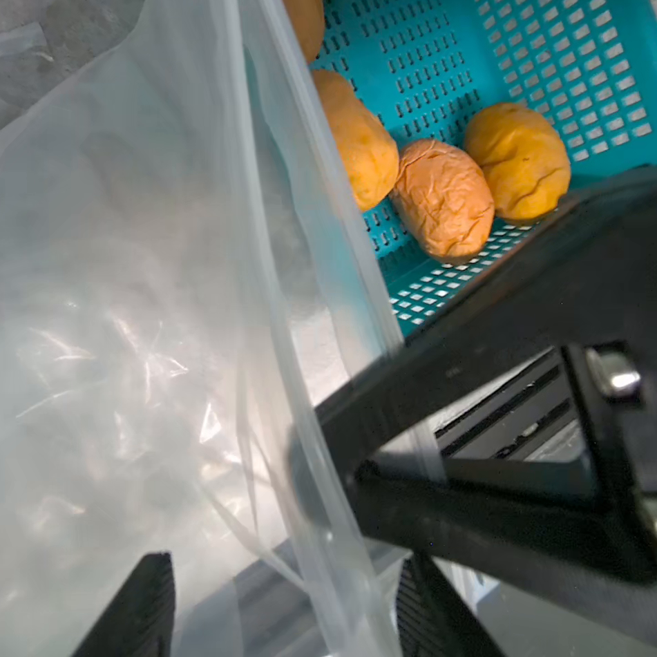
[request] Determine the length of the potato near (441, 199). Roughly is fine. Say it as you would aloud.
[reply] three inches
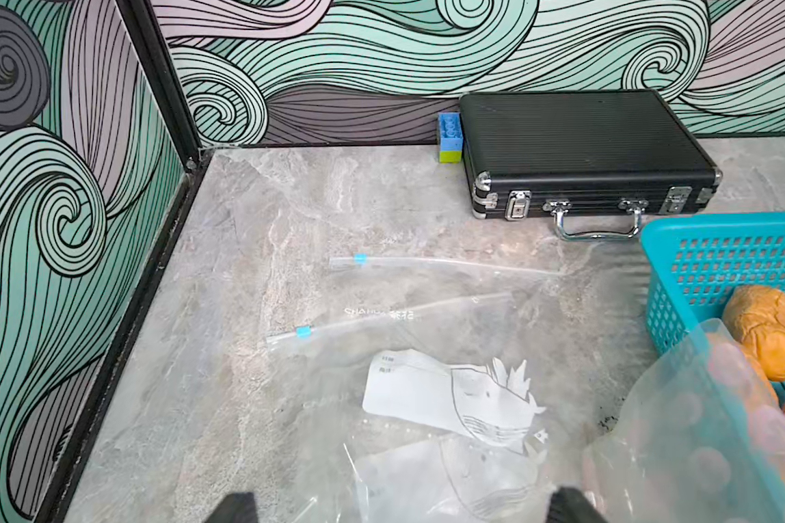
[request] Determine the length of the black case. Roughly is fine. Say it as you would aloud.
[reply] twelve inches
